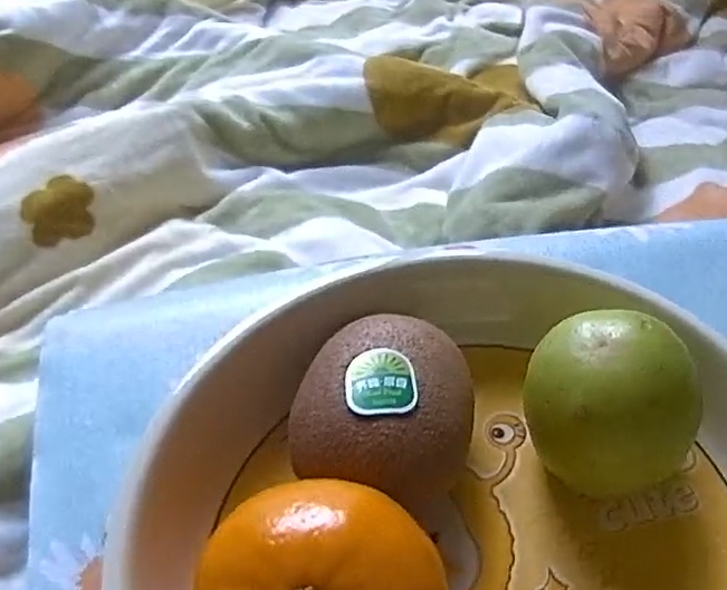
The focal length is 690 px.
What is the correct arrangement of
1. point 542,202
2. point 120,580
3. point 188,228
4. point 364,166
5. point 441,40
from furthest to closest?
point 441,40 > point 364,166 > point 188,228 > point 542,202 > point 120,580

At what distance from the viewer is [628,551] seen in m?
0.176

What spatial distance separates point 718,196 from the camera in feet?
1.834

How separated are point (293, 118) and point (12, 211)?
0.260 meters

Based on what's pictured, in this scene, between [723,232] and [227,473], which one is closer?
[227,473]

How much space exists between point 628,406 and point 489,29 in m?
0.737

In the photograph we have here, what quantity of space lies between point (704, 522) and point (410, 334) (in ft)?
0.346

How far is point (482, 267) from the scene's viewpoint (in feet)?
0.710

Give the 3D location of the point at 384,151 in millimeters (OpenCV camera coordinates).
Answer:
(19, -134, 631)

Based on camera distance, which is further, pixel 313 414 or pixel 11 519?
pixel 11 519

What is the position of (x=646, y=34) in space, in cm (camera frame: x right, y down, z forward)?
(35.8, -35.2, 79.8)

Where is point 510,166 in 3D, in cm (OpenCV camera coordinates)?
(11.0, -9.9, 50.9)

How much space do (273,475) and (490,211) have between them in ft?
1.109

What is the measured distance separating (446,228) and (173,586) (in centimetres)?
40.3

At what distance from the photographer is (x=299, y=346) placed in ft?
0.662

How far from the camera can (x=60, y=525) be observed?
7.48 inches

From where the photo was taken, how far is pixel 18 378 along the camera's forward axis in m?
0.464

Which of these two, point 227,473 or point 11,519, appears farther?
point 11,519

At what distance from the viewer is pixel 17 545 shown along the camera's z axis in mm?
347

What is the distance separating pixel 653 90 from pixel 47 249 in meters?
0.680

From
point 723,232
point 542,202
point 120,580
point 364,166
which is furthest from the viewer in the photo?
point 364,166

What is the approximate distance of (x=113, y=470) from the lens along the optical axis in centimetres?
20.5

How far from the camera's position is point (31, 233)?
53.0cm
